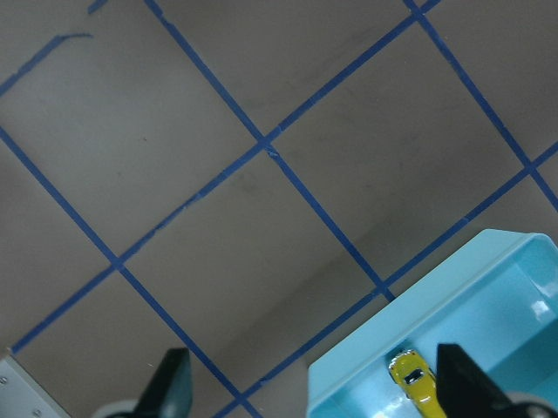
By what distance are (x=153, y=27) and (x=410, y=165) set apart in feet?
1.158

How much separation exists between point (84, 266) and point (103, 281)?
30mm

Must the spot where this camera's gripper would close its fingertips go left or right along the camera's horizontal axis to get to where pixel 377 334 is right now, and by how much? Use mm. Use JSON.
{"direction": "right", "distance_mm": 102}

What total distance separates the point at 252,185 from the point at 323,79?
0.154 m

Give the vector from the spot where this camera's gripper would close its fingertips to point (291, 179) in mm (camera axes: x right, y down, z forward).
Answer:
(2, -94, 346)

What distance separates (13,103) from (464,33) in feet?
1.811

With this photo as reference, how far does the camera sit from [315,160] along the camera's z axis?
0.503 meters

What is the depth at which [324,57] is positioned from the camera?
1.601 ft

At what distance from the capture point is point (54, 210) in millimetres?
507

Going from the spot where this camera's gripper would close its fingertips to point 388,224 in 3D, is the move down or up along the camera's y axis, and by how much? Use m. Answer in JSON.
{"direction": "up", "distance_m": 0.038}

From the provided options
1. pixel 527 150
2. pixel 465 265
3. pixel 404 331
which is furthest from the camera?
pixel 527 150

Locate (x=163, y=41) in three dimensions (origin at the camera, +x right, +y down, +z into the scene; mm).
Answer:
(-140, -201, 484)

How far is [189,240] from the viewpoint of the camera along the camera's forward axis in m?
0.514

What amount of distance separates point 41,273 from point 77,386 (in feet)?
0.522

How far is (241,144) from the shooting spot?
0.500 m

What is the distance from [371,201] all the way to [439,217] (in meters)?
0.089

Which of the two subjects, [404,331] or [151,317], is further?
[151,317]

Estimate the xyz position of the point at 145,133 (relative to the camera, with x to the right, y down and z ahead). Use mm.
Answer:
(-166, -93, 497)

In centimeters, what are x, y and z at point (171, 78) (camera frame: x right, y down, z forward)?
(-13.2, -15.7, 48.9)

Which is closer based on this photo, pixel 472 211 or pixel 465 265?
pixel 465 265

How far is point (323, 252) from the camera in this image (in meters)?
0.518

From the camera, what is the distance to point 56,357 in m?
0.531

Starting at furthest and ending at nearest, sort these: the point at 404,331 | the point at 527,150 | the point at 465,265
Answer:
the point at 527,150 → the point at 465,265 → the point at 404,331

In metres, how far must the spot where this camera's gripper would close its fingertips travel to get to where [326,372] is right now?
0.355

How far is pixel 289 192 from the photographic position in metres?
0.508

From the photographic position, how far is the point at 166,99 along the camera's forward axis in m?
0.492
